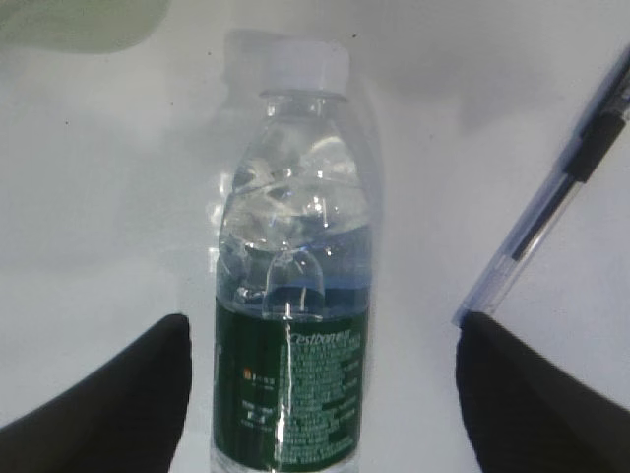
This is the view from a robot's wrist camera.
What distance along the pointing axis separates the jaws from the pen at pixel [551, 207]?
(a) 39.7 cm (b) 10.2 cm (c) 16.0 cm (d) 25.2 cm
b
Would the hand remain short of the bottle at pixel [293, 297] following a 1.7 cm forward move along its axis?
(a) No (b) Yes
b
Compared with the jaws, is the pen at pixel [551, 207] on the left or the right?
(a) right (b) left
a
